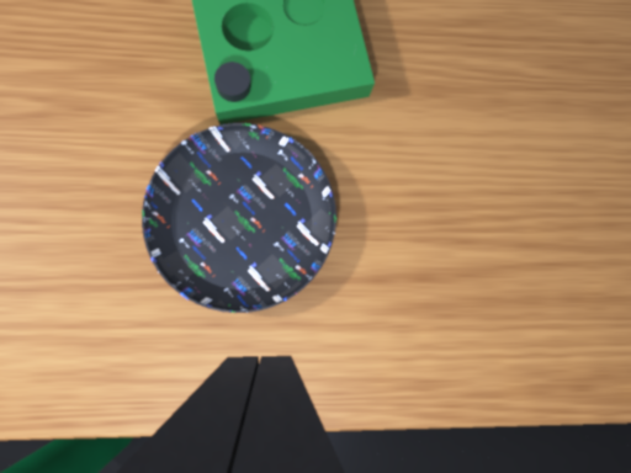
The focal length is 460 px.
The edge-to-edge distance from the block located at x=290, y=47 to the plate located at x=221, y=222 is 9 millimetres.
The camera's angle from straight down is 9°.
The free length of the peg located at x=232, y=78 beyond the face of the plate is 13 millimetres.
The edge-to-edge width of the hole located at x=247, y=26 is 45 millimetres.
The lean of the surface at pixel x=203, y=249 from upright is 90°.
